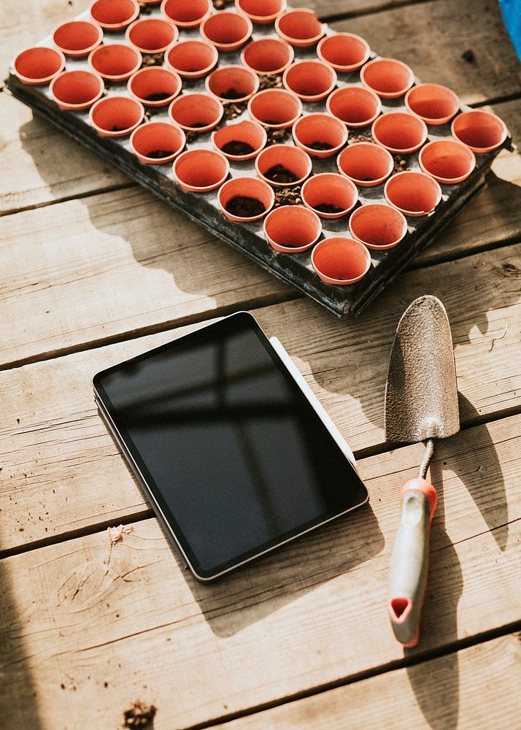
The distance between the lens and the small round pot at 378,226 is 1075 millimeters.
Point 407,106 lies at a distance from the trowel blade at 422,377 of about 330 millimeters.
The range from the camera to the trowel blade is 995 millimeters.
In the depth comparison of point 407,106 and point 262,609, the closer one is point 262,609.
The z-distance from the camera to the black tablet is 970 millimeters.
